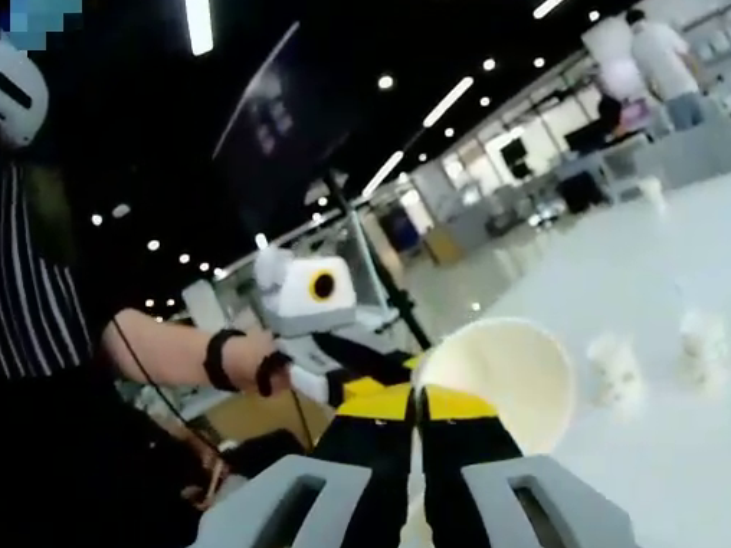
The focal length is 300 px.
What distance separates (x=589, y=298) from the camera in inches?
19.37

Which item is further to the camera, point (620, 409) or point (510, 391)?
point (620, 409)

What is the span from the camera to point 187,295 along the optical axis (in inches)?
213.24

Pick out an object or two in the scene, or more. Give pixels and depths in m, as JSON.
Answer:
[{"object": "white paper cup", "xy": [502, 383], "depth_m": 0.113}]

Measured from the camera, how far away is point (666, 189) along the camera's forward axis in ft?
2.02

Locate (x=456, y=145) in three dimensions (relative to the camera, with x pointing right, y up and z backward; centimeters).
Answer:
(163.4, 235.8, -508.8)

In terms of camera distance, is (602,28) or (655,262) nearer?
(655,262)

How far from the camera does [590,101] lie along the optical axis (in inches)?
137.30

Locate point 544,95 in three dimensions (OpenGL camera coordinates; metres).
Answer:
(3.114, 3.210, -4.098)

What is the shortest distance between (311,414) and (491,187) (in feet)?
15.78

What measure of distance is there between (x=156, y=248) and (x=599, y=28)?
25.607 ft

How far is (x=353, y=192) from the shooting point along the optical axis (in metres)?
5.76

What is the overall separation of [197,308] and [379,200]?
13.664 ft

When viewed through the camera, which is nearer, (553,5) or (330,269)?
(330,269)

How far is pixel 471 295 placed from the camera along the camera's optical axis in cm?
366.7

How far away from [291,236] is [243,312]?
1.89 meters

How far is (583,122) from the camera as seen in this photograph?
152.36 inches

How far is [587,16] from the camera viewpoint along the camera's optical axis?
2419 mm
